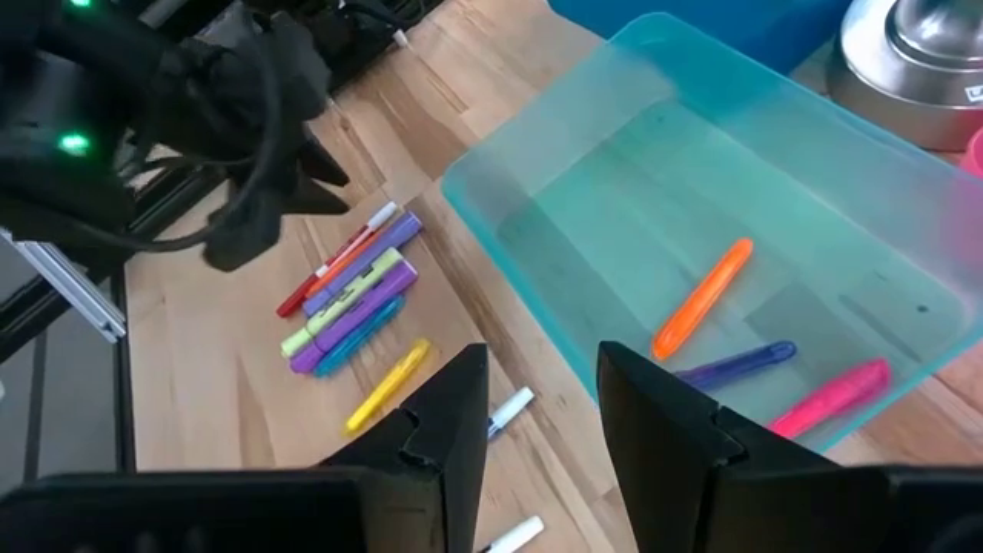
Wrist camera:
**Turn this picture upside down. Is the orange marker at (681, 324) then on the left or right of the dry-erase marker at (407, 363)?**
left

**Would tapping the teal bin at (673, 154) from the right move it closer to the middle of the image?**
yes

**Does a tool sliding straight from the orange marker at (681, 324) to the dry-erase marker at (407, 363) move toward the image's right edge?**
no

